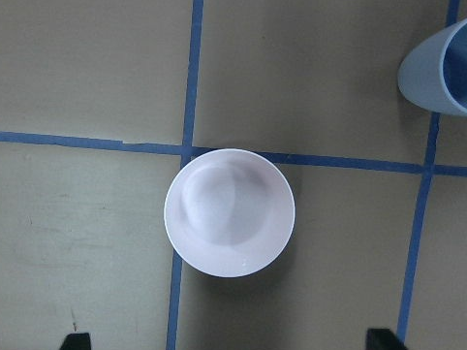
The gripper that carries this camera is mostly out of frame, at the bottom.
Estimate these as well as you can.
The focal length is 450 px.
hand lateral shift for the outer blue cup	right by 18 cm
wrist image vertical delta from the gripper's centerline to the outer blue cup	up by 11 cm
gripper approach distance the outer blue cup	20 cm
